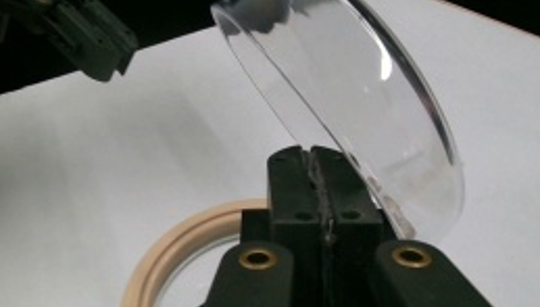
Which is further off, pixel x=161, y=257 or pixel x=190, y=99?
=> pixel x=190, y=99
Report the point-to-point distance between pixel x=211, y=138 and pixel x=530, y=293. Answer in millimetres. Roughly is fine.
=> 234 mm
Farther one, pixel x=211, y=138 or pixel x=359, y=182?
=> pixel x=211, y=138
